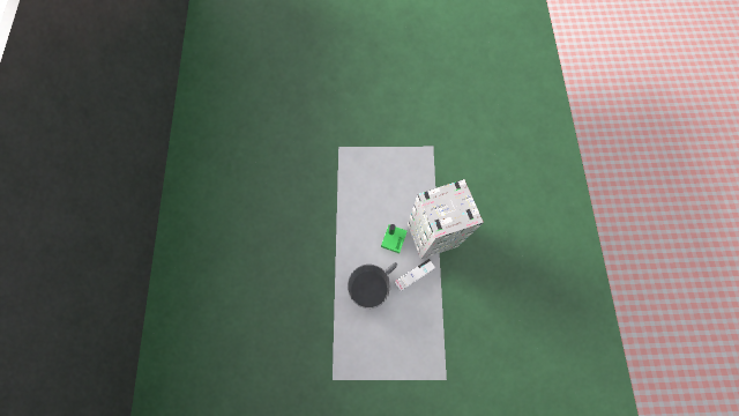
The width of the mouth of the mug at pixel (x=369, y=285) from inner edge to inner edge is 9.5 cm.
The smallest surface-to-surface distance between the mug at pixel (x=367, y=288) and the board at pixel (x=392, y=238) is 4.0 cm.
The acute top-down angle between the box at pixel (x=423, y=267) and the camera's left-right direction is 33 degrees.
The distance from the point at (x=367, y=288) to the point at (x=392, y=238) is 13.8 cm.
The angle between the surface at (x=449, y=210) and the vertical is 90 degrees.
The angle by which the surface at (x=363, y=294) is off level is 0 degrees.
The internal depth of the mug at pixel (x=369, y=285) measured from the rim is 8.5 cm.
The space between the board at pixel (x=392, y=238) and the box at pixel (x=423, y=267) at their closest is 5.3 cm.
